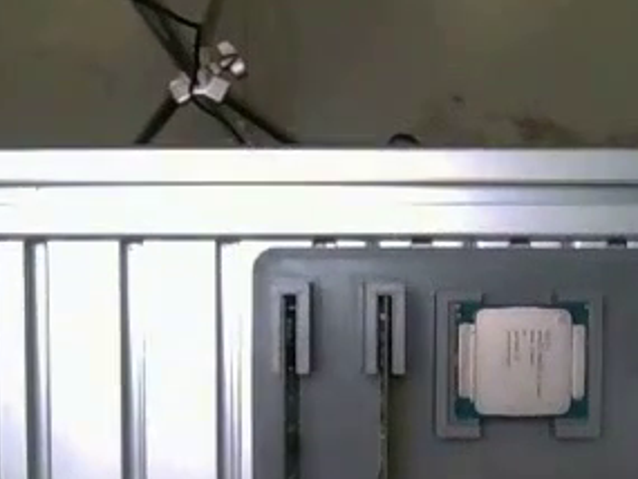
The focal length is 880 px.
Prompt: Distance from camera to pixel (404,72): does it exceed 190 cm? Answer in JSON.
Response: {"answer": false}

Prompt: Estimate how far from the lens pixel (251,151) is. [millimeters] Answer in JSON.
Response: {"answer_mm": 366}

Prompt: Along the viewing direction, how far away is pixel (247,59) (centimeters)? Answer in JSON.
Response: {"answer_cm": 124}

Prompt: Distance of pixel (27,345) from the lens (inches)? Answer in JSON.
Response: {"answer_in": 14}

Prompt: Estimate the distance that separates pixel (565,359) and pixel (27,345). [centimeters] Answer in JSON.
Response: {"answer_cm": 22}

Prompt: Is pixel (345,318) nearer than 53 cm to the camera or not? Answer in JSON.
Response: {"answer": true}

